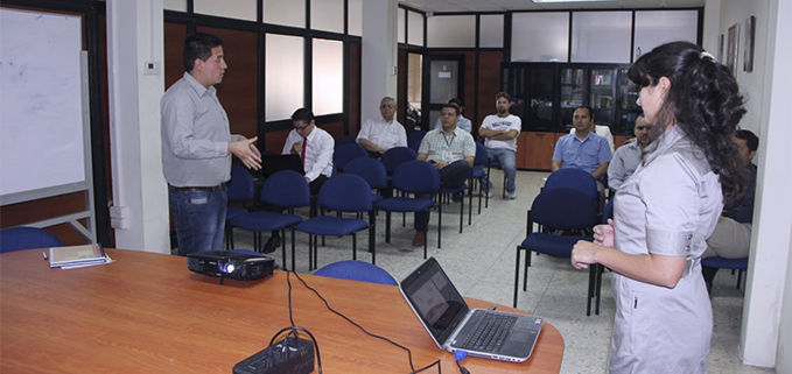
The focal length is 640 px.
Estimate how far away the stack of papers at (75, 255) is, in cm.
292.2
